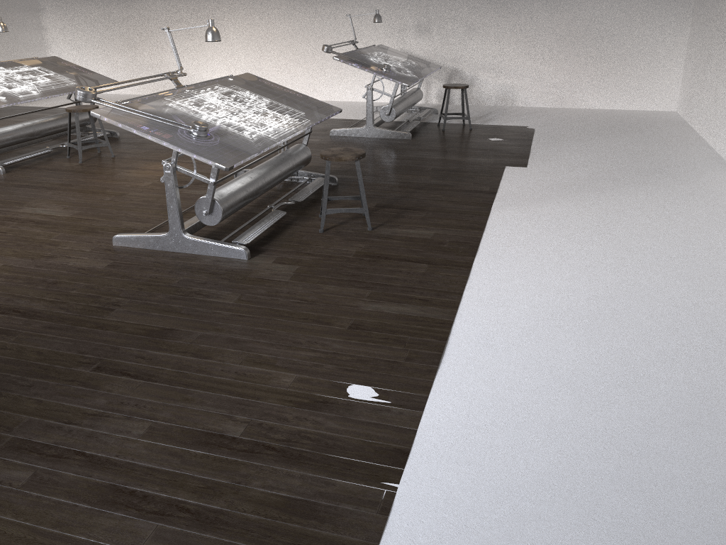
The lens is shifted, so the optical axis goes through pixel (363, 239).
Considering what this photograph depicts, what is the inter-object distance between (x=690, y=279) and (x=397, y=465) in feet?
7.47

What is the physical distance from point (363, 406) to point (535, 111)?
7.19 metres

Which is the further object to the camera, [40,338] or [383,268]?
[383,268]

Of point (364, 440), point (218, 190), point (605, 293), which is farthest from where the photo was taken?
point (218, 190)

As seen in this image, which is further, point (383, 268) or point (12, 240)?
point (12, 240)

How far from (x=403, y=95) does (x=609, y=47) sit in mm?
3078

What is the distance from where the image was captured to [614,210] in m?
4.69

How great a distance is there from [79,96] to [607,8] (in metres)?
7.25

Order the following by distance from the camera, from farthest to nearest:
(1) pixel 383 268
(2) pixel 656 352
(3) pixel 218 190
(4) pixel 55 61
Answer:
(4) pixel 55 61
(3) pixel 218 190
(1) pixel 383 268
(2) pixel 656 352

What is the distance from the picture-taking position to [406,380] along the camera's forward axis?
8.64ft

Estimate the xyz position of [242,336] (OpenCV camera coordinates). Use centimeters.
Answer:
(-57, 46, 299)

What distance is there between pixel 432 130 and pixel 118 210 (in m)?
4.03

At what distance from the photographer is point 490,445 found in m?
2.25

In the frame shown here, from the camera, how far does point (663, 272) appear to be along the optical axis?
3.63 meters

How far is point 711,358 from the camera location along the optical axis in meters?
2.77

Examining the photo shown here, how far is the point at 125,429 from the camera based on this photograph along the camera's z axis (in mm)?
2357

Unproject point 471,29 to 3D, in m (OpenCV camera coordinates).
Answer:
(1.56, -3.03, 9.05)

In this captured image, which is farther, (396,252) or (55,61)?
(55,61)

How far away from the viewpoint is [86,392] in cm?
258

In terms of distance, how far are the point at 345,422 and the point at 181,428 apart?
0.62 metres

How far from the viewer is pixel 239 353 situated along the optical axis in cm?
285

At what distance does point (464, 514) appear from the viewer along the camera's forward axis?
6.40ft

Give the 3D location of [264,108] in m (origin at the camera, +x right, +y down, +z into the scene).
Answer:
(-0.74, -0.98, 4.70)
